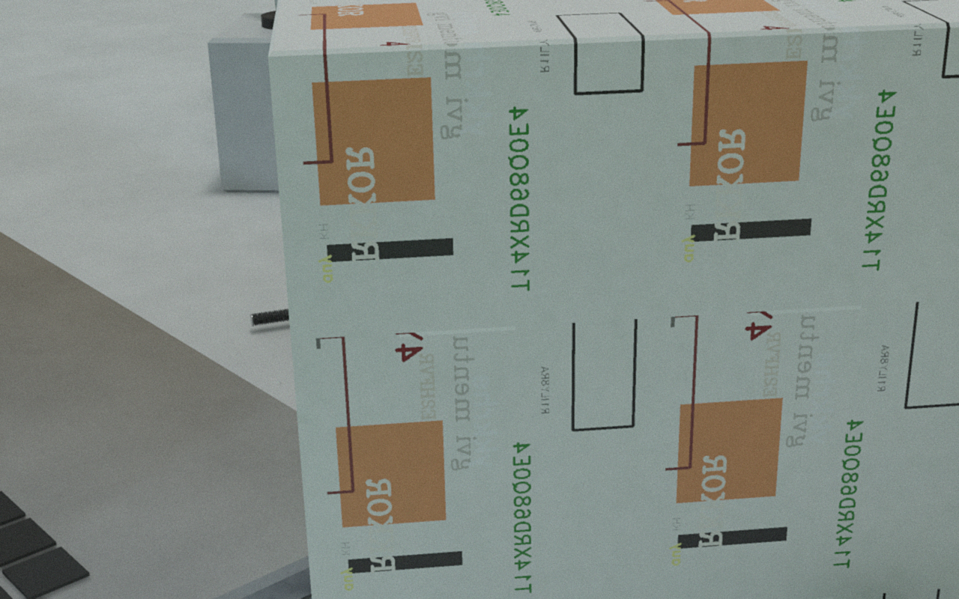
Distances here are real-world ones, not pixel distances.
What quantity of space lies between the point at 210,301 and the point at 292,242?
29.7 centimetres

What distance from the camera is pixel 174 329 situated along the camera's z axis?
1.684 ft

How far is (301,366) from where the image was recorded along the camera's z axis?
260 mm

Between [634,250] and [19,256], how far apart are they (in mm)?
367

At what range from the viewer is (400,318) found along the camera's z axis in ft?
0.85

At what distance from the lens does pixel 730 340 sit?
26.7 centimetres

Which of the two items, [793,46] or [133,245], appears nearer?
[793,46]

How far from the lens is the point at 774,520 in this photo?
284mm

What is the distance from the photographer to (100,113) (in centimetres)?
80.5

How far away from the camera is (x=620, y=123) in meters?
0.25

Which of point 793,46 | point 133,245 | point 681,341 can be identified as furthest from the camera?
point 133,245

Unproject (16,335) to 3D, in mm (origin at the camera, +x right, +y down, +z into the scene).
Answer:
(-163, 13, 482)

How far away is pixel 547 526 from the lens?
0.28m

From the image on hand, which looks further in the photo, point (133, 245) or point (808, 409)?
point (133, 245)

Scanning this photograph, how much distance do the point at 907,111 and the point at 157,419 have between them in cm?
25.5

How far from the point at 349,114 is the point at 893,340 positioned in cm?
11.6

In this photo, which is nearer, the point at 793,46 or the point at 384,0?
the point at 793,46

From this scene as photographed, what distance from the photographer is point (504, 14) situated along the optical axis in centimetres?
26.2

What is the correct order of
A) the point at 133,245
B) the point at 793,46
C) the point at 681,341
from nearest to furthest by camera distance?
the point at 793,46, the point at 681,341, the point at 133,245

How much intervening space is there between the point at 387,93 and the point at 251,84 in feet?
1.35

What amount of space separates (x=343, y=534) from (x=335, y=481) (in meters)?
0.01

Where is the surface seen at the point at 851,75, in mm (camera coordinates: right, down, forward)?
(68, -41, 249)

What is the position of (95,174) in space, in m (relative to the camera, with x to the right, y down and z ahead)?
(-0.195, -0.064, 0.695)
